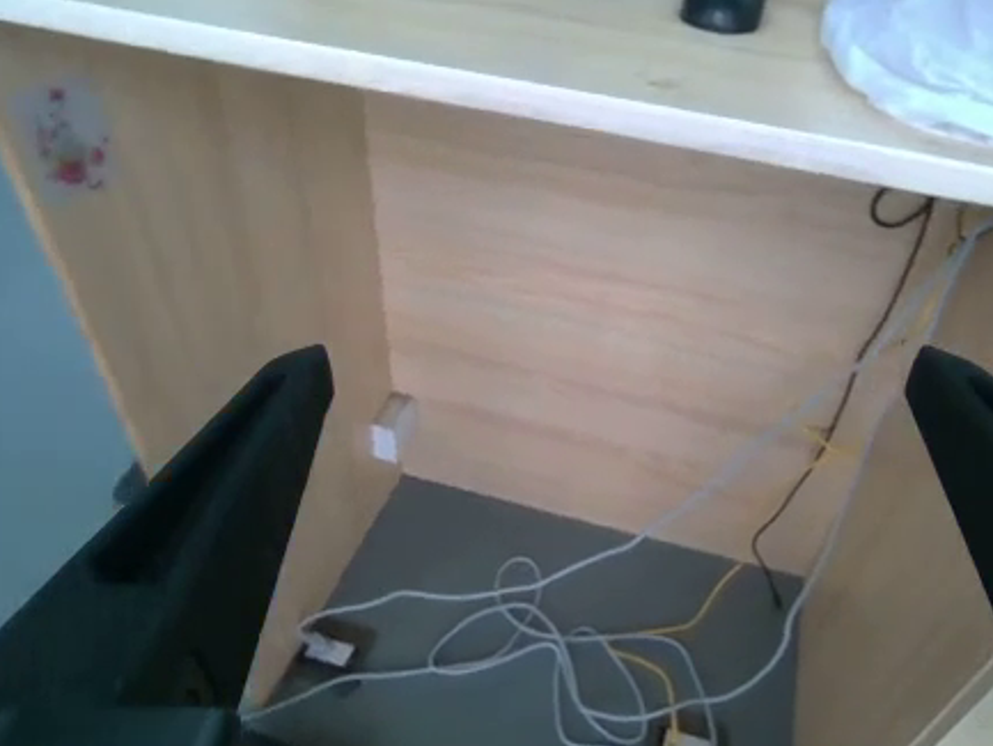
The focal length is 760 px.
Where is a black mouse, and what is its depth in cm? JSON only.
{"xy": [725, 10], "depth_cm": 46.5}
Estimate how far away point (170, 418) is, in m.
0.737
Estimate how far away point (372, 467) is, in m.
1.206
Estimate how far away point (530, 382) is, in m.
1.124
